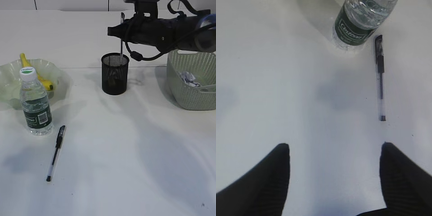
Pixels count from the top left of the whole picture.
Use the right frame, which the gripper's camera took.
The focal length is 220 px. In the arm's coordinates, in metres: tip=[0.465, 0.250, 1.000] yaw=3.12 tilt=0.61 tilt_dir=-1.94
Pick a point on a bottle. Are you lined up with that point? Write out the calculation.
Bottle: at (362, 20)
Going straight down, the gripper lands at: (298, 149)
Offset right in the image ≈ 0.067 m
Offset up in the image ≈ 0.166 m
Image right, in the arm's axes = (cos(yaw), sin(yaw)) = (cos(3.12), sin(3.12)) = (-1.000, 0.022)
Image up, in the arm's axes = (-sin(yaw), cos(yaw)) = (-0.022, -1.000)
Move = offset right × image right + offset up × image up = 0.067 × (-1.000, 0.022) + 0.166 × (-0.022, -1.000) = (-0.071, -0.165) m
Goal = tip + move = (0.465, 0.250) + (-0.071, -0.165) = (0.394, 0.085) m
Distance to move = √((-0.071)² + (-0.165)²) = 0.180 m
Lined up (within 0.02 m)? 0.180 ≥ 0.02, so no
